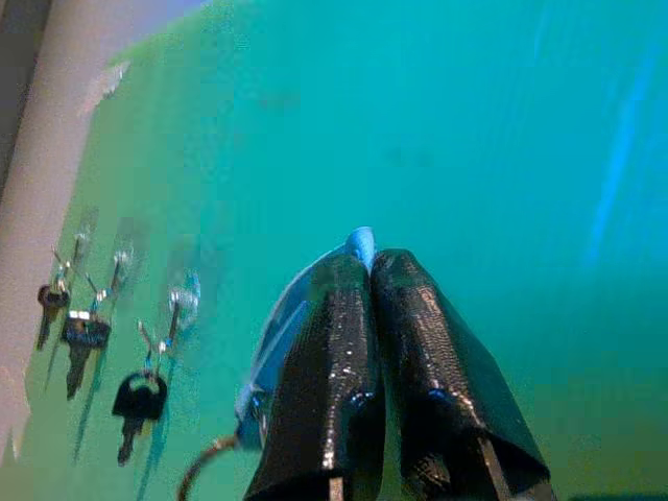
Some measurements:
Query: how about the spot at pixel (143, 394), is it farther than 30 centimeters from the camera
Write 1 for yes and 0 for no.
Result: 0
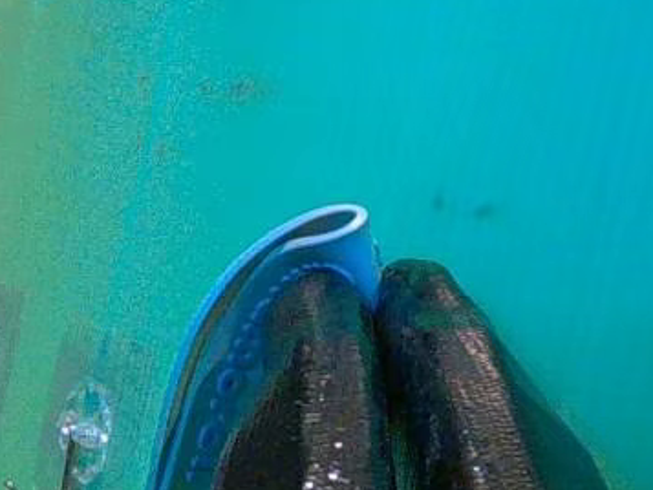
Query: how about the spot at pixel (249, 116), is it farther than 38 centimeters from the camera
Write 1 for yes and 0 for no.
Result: 0
